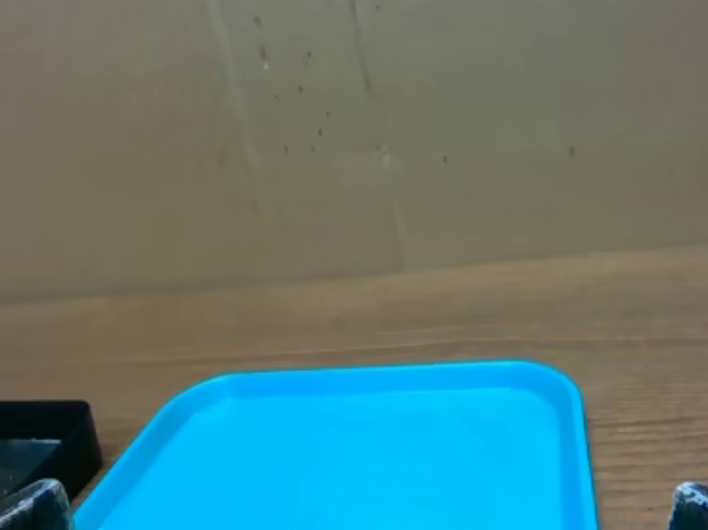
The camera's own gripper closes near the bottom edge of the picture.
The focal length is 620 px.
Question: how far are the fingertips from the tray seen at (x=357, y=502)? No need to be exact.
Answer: 272 mm

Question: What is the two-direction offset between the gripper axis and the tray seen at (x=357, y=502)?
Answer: left: 6 mm; down: 186 mm

